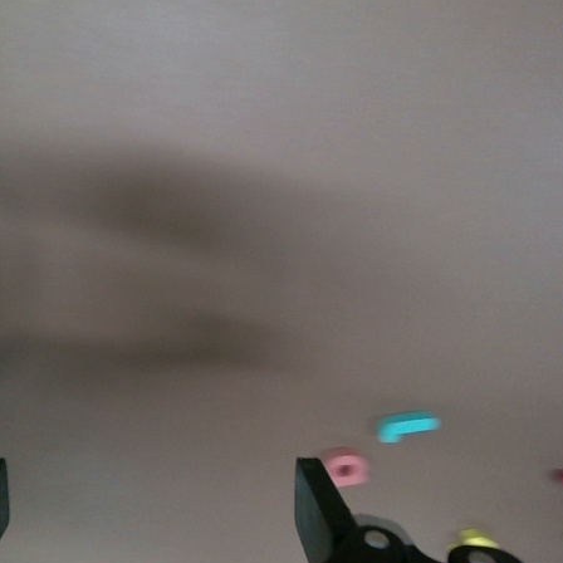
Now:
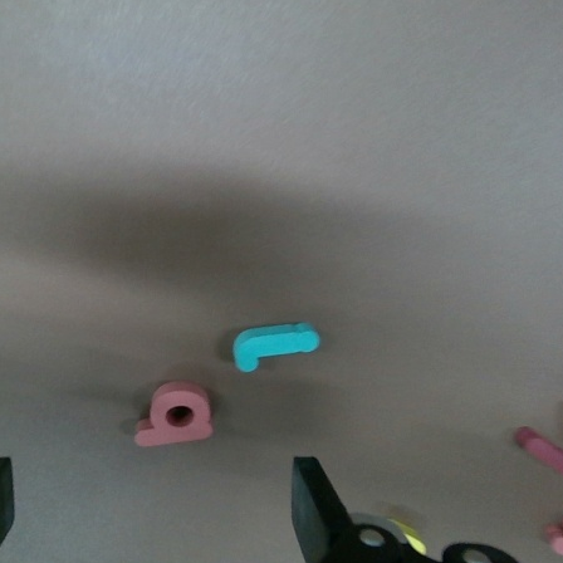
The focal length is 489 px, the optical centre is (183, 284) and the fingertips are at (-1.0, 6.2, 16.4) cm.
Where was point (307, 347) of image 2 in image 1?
[433, 427]
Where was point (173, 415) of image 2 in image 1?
[341, 470]
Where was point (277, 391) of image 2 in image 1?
[408, 453]
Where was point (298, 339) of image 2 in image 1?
[427, 423]
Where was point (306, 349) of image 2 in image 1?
[432, 428]
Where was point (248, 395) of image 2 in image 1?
[391, 457]
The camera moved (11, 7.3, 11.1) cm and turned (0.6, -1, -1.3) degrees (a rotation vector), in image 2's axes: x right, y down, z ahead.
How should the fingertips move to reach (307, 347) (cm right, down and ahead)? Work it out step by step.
Same point in image 1: (433, 427)
Lens distortion: small
Corrected for the turn = (433, 427) rotated by (-0.6, 1, 1.3) degrees = (441, 440)
Disparity in x = 441 - 307 = 134 px
Pixels from centre = 441 - 183 = 258 px
Depth = (focal length * move right - pixels from centre * move ahead) / disparity = (489 * 11 - 258 * 11.1) / 134 = (5379 - 2863.8) / 134 = 2515.2 / 134 = 18.8 cm
Right of the camera = (x - centre x) * depth / focal length = (307 - 183) * 18.8 / 489 = 4.8 cm
Down from the camera = (y - centre y) * depth / focal length = (347 - 284) * 18.8 / 489 = 2.4 cm
Offset = (right, down, depth) - fingertips = (4.8, 2.4, 18.8) - (-1.0, 6.2, 16.4) = (5.8, -3.8, 2.4) cm
If I closed now, would that point be between the fingertips? no
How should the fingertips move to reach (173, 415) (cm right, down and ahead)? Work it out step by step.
Same point in image 1: (341, 470)
Lens distortion: small
Corrected for the turn = (341, 470) rotated by (-0.6, 1, 1.3) degrees = (347, 481)
Disparity in x = 347 - 173 = 174 px
Pixels from centre = 347 - 183 = 164 px
Depth = (focal length * move right - pixels from centre * move ahead) / disparity = (489 * 11 - 164 * 11.1) / 174 = (5379 - 1820.4) / 174 = 3558.6 / 174 = 20.5 cm
Right of the camera = (x - centre x) * depth / focal length = (173 - 183) * 20.5 / 489 = -0.4 cm
Down from the camera = (y - centre y) * depth / focal length = (415 - 284) * 20.5 / 489 = 5.5 cm
Offset = (right, down, depth) - fingertips = (-0.4, 5.5, 20.5) - (-1.0, 6.2, 16.4) = (0.6, -0.7, 4.1) cm
If I closed now, would that point be between the fingertips? no
